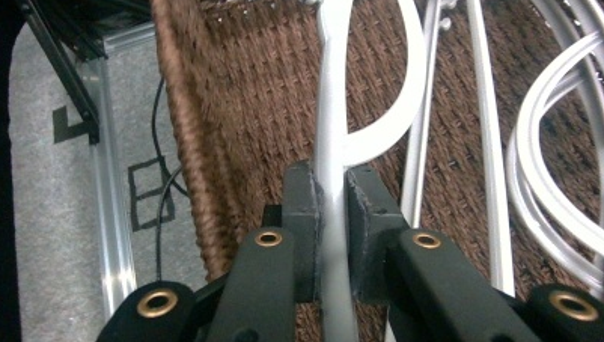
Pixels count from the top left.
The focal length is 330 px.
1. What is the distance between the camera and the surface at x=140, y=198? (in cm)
I'd estimate 94.3 cm.
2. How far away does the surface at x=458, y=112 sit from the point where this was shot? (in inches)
The depth is 8.9 in.
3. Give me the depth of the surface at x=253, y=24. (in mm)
264 mm from the camera.
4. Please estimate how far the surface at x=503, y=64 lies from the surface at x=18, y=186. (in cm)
Best guess: 126.6 cm.
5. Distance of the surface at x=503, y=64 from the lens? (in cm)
About 23.5 cm.
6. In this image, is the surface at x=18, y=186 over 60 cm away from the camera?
yes
